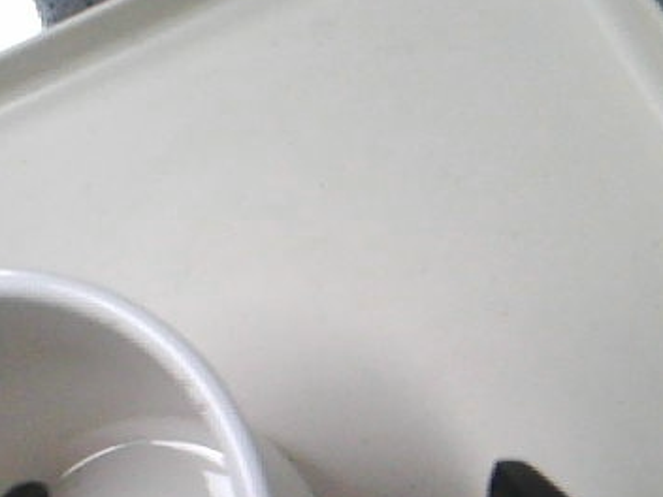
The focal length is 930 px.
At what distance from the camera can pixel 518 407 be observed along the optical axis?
8.00 inches

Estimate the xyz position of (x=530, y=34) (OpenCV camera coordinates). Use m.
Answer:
(0.049, -0.053, 0.237)

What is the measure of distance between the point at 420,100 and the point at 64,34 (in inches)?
3.88

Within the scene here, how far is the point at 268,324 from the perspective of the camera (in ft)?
0.724

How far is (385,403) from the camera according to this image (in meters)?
0.209

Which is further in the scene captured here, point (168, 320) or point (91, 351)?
point (168, 320)

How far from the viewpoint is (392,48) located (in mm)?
244

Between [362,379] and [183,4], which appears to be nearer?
[362,379]

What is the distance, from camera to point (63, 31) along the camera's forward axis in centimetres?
25.1

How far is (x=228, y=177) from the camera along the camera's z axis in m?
0.238

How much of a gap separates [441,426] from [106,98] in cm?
12.8

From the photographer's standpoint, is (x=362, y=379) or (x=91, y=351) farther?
(x=362, y=379)

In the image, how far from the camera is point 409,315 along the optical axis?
216 millimetres

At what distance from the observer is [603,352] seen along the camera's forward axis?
8.07 inches

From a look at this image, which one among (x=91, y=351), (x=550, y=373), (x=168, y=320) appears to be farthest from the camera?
(x=168, y=320)

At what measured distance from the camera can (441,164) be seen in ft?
0.751

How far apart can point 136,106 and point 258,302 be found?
6.9cm

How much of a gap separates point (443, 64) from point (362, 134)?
27mm

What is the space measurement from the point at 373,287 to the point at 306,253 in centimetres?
1.9

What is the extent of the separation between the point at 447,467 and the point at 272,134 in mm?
95

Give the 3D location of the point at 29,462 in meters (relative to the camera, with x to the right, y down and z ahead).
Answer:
(-0.064, 0.045, 0.190)

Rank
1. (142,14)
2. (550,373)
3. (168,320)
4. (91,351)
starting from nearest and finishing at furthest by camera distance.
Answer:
1. (91,351)
2. (550,373)
3. (168,320)
4. (142,14)

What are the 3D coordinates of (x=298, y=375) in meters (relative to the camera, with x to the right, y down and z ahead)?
(-0.008, 0.030, 0.214)
